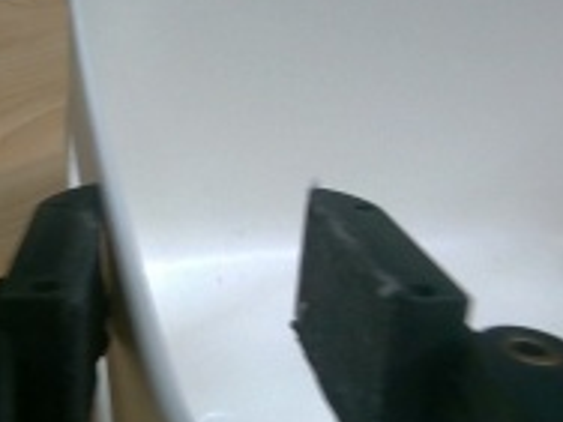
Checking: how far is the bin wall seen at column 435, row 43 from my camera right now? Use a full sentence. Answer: From the viewpoint of this photo, the bin wall seen at column 435, row 43 is 9.6 inches away.
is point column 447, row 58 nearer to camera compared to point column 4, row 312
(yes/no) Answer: No
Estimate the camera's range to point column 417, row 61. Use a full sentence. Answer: Relative to the camera, point column 417, row 61 sits at a depth of 9.6 inches.
